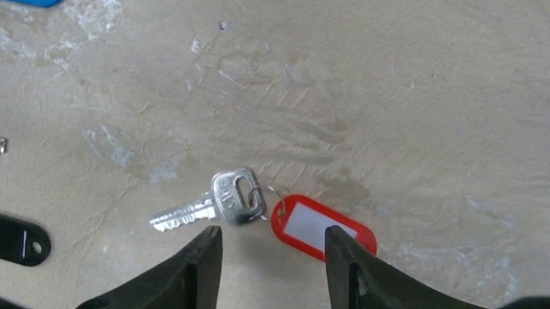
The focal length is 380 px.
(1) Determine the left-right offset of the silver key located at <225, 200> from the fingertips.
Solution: My estimate is 2.1 cm to the left.
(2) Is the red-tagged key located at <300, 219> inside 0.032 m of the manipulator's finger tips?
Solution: yes
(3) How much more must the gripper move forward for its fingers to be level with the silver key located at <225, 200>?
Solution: Around 2.1 cm to go.
